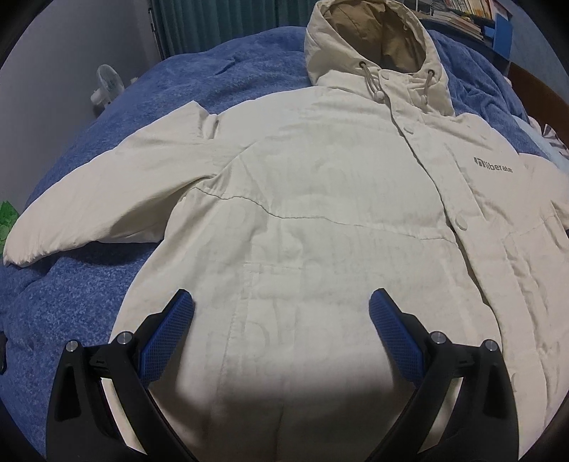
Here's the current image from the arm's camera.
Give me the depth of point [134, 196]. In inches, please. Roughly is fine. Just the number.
6

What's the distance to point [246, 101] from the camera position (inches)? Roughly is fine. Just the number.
11

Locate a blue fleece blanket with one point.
[213, 63]

